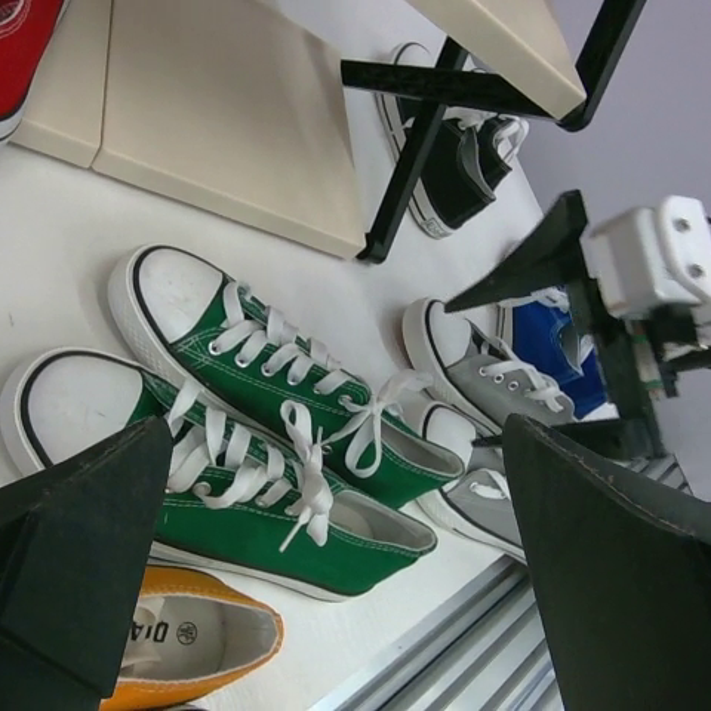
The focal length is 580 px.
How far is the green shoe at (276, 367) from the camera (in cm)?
37.4
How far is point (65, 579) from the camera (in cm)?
9.4
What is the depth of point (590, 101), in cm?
38.3
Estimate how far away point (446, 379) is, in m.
0.511
